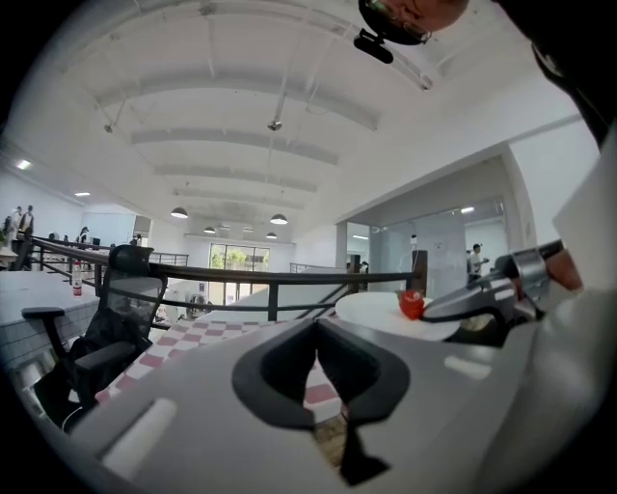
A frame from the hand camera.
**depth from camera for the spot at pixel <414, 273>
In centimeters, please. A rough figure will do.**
I'd say 145 centimeters.

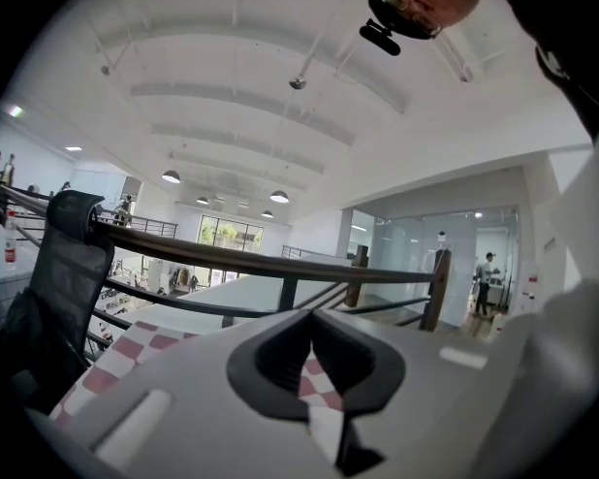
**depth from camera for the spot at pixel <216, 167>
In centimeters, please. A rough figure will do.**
I'd say 411 centimeters.

